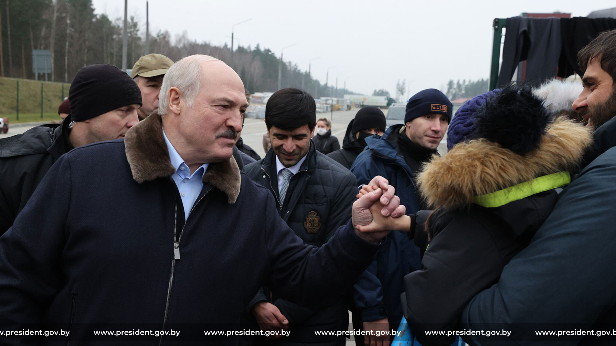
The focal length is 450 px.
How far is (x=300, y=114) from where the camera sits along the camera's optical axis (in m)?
2.96

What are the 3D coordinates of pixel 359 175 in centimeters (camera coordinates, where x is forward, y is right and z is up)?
(324, 37, -2)

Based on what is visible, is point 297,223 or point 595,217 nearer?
point 595,217

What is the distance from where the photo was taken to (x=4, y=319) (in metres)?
1.69

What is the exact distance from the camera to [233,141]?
80.7 inches

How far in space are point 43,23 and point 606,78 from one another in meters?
65.1

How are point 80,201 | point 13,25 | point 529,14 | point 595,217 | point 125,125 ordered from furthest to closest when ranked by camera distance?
point 13,25 → point 529,14 → point 125,125 → point 80,201 → point 595,217

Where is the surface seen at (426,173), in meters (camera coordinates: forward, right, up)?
(1.62, 0.42, 0.00)

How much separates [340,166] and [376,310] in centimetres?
96

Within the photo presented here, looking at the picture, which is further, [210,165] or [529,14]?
[529,14]

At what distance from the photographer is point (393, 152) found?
321 centimetres

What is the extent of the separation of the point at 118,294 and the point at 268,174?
4.72ft

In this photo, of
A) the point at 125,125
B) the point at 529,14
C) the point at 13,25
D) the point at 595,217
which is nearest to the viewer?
the point at 595,217

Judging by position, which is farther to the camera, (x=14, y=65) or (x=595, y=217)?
(x=14, y=65)

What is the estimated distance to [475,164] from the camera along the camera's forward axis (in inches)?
57.6

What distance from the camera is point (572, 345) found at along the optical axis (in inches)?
54.8

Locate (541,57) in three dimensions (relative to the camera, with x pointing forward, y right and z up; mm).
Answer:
(4642, 2386, 1190)

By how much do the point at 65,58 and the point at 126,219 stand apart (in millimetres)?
63406

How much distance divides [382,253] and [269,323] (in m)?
0.88

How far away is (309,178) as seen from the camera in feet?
9.52

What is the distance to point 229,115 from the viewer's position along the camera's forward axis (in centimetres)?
200

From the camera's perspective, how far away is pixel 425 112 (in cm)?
345

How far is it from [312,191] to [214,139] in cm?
102
